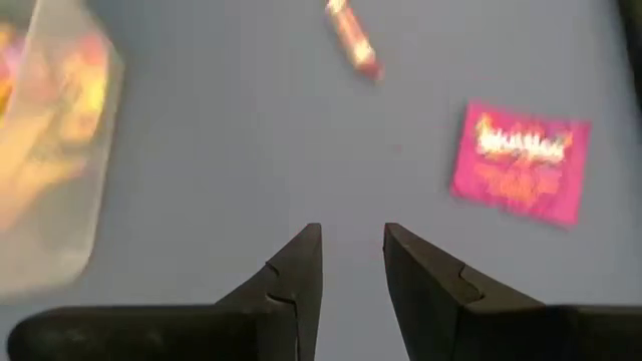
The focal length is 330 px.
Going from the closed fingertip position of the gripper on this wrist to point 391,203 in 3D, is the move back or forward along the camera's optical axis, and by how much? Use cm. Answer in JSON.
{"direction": "forward", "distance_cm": 11.3}

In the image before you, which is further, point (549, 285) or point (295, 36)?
point (295, 36)

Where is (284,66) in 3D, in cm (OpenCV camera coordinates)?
(-3.0, -8.9, 25.0)

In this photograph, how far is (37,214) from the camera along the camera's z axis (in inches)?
7.84

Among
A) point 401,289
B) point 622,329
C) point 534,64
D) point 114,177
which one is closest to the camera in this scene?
point 622,329

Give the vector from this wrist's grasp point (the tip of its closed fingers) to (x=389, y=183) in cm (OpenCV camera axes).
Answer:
(3.6, -1.8, 11.6)

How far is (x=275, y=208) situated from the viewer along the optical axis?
221 millimetres

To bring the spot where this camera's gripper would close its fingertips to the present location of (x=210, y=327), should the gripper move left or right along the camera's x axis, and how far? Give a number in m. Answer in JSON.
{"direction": "left", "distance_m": 0.023}

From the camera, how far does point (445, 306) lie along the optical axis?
64 mm

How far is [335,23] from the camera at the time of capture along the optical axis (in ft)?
0.834

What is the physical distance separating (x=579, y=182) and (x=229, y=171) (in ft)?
0.798

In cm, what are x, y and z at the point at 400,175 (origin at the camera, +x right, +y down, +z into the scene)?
(5.4, -0.4, 22.7)

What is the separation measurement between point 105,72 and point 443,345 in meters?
0.273

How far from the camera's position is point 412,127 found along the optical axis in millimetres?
236

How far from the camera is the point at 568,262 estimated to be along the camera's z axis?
211 mm

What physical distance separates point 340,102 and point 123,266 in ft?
0.611

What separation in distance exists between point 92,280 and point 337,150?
0.601ft

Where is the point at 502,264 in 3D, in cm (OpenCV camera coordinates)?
(11.7, 5.4, 21.1)

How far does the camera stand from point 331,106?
241mm

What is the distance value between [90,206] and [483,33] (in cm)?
31.9

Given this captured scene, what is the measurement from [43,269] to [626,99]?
42.4 cm

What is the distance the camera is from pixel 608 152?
0.756 feet

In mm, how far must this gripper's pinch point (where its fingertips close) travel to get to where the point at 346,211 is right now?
111

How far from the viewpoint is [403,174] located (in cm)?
22.7

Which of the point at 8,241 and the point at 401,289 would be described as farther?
the point at 8,241

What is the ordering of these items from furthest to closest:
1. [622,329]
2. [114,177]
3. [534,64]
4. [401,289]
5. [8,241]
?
[534,64] > [114,177] > [8,241] > [401,289] > [622,329]
